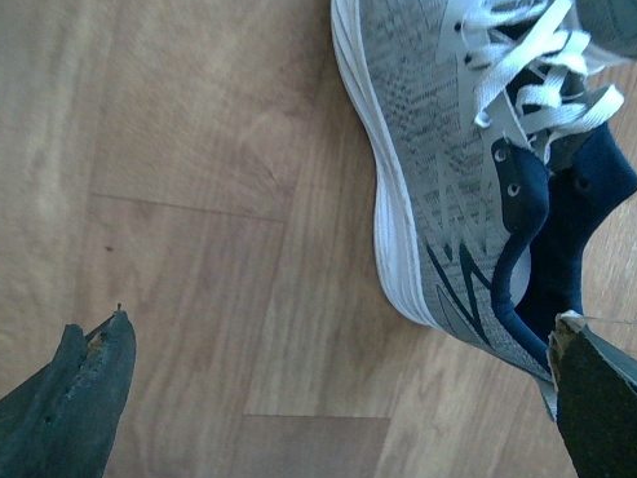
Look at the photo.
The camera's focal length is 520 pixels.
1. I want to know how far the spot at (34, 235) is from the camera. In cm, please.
Around 24.6 cm.
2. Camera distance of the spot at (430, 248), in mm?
About 245 mm from the camera.
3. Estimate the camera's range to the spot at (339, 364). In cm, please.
Depth: 32.4 cm.
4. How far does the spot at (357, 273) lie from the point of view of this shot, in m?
0.310 m, roughly.
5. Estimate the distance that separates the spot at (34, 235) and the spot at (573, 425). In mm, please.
Roughly 242 mm.
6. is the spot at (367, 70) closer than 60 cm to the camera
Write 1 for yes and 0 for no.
1
